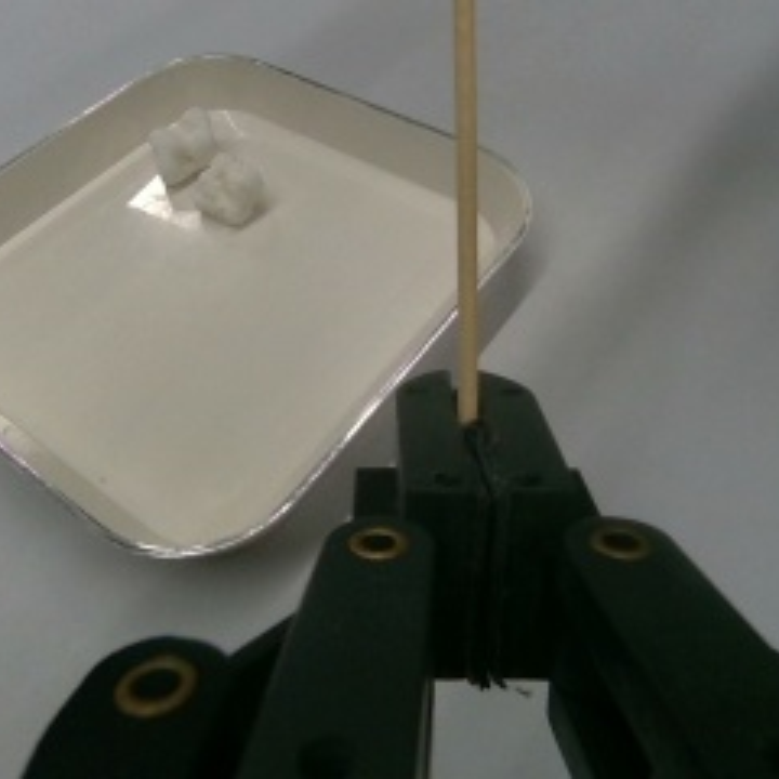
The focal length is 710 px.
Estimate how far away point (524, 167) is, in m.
0.235
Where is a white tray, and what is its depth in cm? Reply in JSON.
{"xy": [170, 352], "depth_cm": 19.6}
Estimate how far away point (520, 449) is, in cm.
8.5
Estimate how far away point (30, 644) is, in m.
0.153
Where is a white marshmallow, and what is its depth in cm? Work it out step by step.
Location: (183, 141)
Opposite edges: (157, 163), (209, 130)
Size in the image = √((209 − 157)² + (163 − 130)²) = 62 px
True size ≈ 2.0 cm
Depth = focal length × true size ÷ size in the image = 710 × 2.0 ÷ 62 = 22.9 cm
